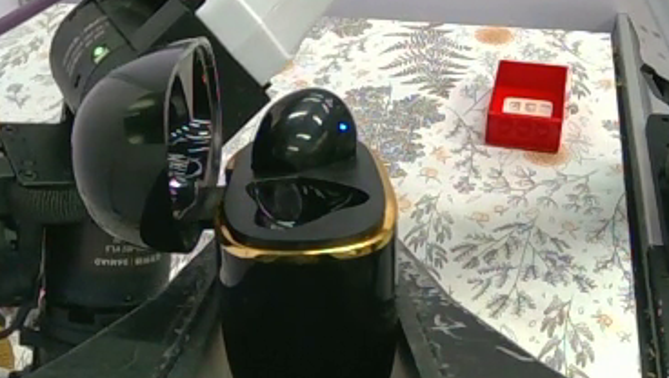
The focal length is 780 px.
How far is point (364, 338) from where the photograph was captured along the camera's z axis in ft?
0.307

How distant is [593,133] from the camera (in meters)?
0.704

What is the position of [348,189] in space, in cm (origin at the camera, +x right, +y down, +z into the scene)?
(0.2, 0.0, 9.8)

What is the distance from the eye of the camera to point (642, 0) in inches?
17.65

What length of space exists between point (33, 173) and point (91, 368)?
239 mm

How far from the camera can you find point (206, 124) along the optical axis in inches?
4.30

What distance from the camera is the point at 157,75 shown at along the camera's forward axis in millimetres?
92

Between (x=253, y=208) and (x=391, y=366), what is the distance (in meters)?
0.025

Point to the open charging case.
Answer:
(308, 348)

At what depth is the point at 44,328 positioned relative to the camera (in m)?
0.336

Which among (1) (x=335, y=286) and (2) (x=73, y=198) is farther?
(2) (x=73, y=198)

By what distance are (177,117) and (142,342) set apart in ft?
0.089

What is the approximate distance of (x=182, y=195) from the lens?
9.0 centimetres

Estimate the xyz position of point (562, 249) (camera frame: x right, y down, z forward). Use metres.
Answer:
(0.171, 0.045, 0.594)

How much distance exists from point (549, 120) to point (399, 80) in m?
0.178

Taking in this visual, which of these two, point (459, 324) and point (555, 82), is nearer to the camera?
point (459, 324)

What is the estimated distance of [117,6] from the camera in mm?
305

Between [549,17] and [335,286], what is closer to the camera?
[335,286]
